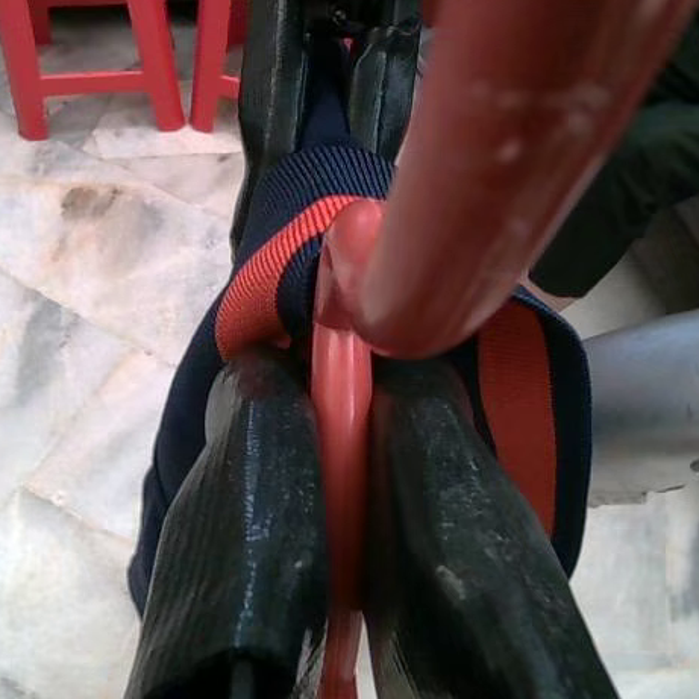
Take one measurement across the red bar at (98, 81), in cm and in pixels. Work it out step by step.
Physical size: about 20.0 cm
Endpoints: (41, 86), (144, 78)
Apparent size = sqrt((144 - 41)^2 + (86 - 78)^2) = 103 px
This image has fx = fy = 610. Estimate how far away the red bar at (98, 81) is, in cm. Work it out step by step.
Distance from the camera = focal length * physical size / apparent size = 610 * 20.0 / 103 = 118.4 cm
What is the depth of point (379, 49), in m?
0.140
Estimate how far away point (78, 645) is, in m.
0.783
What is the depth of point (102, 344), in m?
1.023
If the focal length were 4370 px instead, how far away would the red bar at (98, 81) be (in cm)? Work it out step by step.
Distance from the camera = focal length * physical size / apparent size = 4370 * 20.0 / 103 = 848.5 cm
